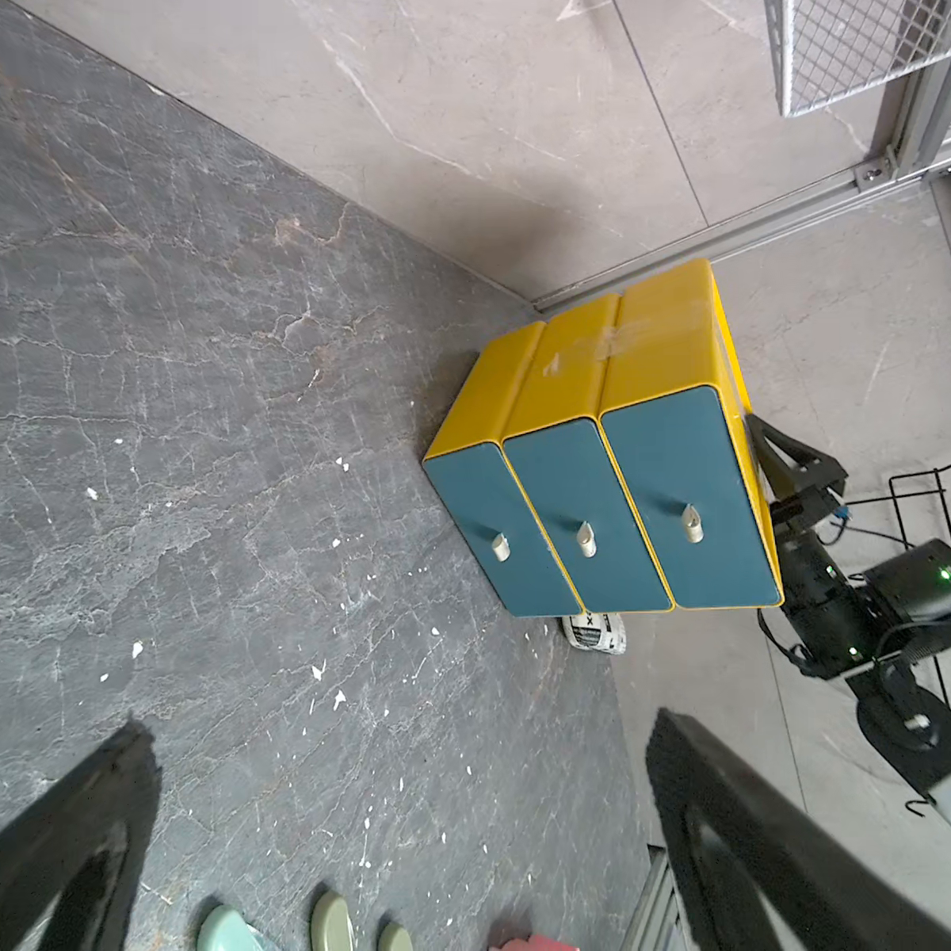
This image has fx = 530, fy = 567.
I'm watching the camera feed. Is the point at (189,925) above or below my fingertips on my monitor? below
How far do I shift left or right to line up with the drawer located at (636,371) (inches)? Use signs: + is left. -6.3
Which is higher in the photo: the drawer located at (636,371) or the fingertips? the drawer located at (636,371)
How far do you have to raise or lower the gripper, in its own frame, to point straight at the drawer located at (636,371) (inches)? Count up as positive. -1.2
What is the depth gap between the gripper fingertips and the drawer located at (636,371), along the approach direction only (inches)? 11.5
